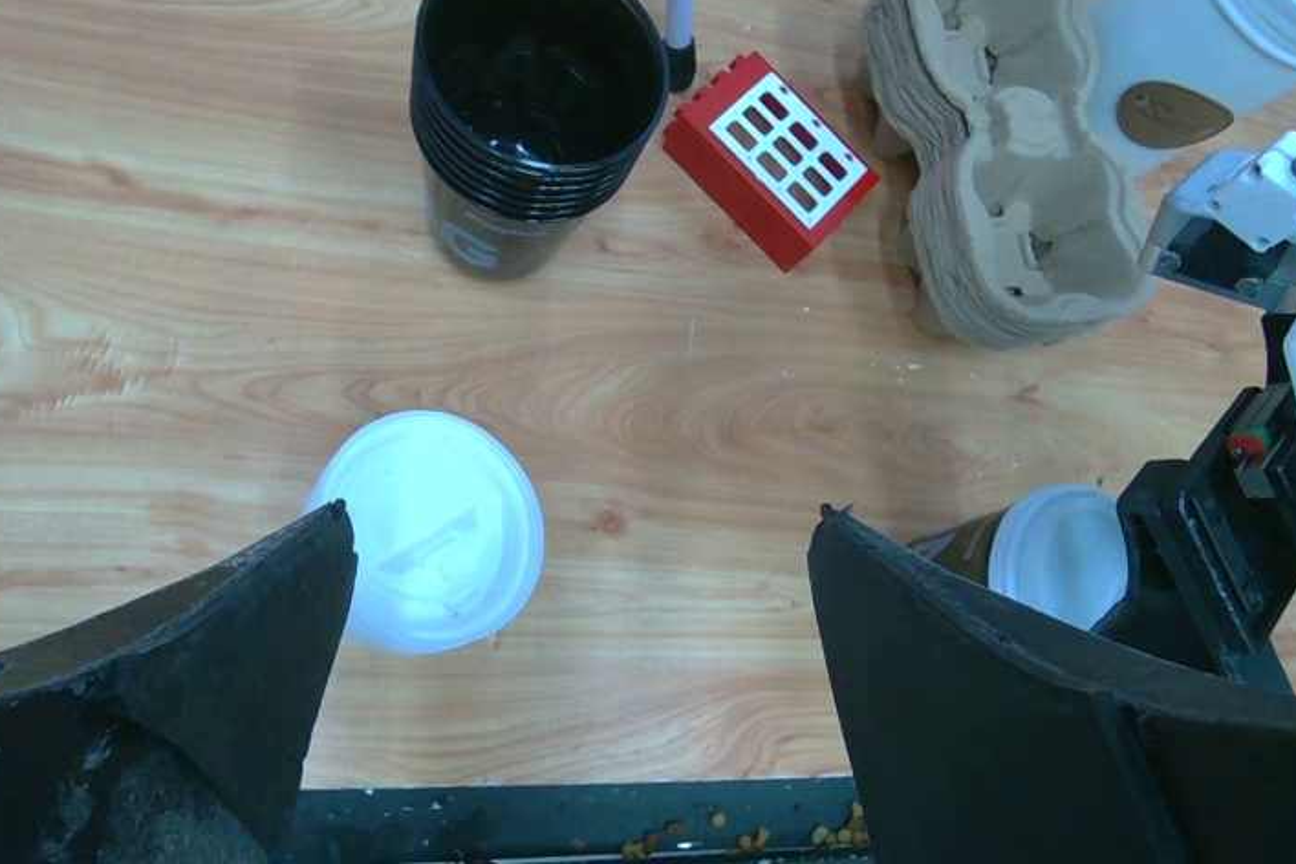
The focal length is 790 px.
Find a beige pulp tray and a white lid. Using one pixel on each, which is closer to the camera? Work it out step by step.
Beige pulp tray: pixel (1024, 237), depth ~ 42.2 cm
White lid: pixel (431, 484), depth ~ 31.5 cm
Comparison: 31.5 < 42.2
Answer: white lid
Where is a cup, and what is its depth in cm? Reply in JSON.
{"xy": [539, 57], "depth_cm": 32.2}
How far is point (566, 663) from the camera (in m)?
0.354
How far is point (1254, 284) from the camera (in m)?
0.202
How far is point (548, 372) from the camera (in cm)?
38.2
